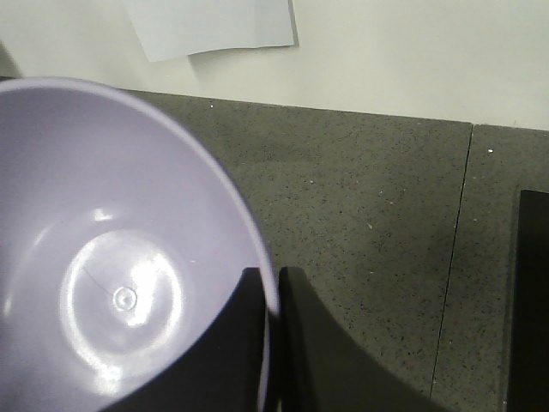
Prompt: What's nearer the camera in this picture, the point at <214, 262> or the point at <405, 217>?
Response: the point at <214, 262>

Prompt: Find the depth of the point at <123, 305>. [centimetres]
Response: 15.9 centimetres

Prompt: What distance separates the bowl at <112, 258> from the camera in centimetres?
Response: 16.1 centimetres

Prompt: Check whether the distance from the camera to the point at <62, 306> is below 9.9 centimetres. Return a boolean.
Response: false

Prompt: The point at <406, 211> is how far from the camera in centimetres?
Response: 51.7 centimetres

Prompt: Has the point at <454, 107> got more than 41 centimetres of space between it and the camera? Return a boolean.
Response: true

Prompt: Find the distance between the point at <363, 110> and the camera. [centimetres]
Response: 63.3 centimetres

